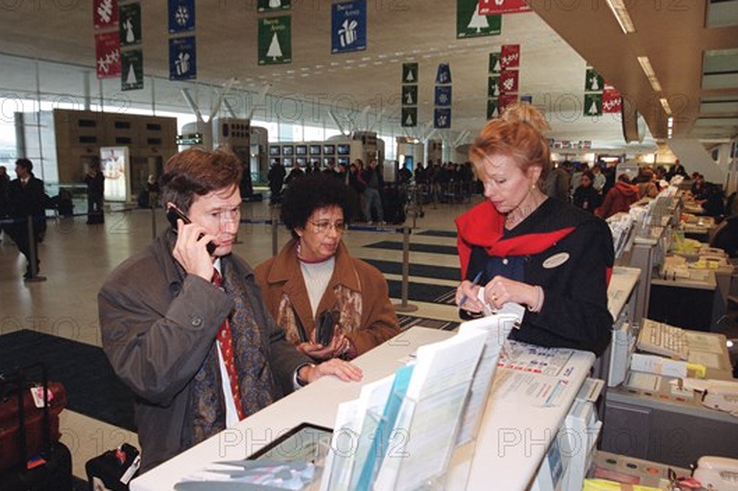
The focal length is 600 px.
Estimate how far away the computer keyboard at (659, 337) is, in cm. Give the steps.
Opposite edges: (638, 333), (689, 346)
Physical size ≈ 31.5 cm
Apparent size = √((689 − 638)² + (346 − 333)²) = 53 px
Depth = focal length × physical size ÷ apparent size = 600 × 31.5 ÷ 53 = 356.6 cm
